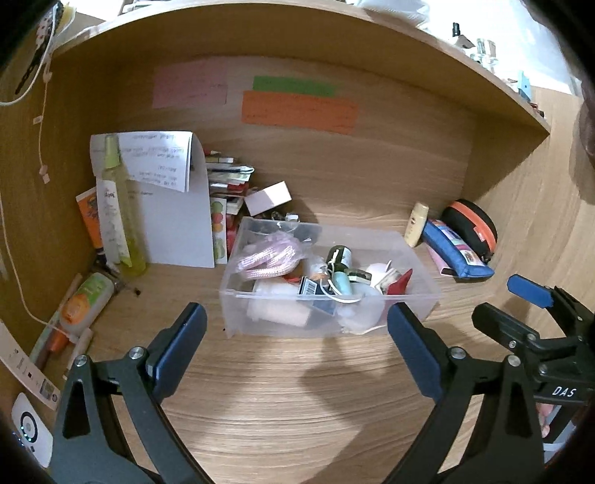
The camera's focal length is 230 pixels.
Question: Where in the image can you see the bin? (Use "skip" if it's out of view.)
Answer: (416, 298)

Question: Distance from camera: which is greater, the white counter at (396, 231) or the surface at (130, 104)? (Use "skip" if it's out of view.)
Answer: skip

